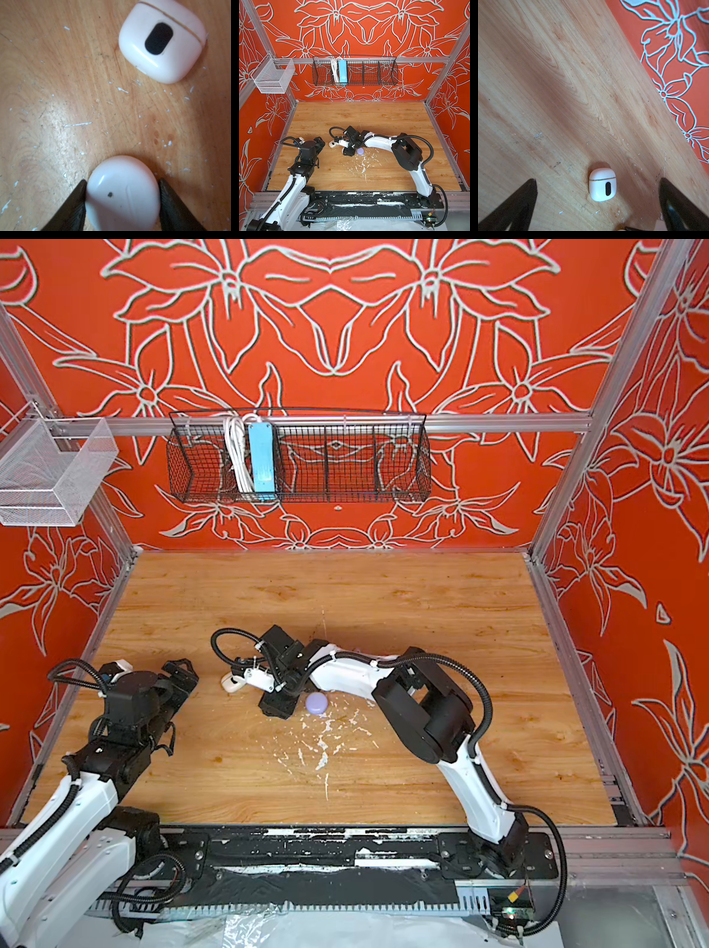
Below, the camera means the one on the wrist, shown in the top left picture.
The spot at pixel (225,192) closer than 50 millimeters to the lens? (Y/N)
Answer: N.
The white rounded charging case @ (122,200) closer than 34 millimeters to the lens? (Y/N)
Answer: N.
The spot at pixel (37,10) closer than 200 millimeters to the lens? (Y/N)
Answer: Y.
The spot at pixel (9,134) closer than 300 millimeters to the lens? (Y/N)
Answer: Y.
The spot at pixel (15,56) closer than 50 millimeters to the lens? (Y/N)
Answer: N.
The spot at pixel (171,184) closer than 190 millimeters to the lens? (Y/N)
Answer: Y.
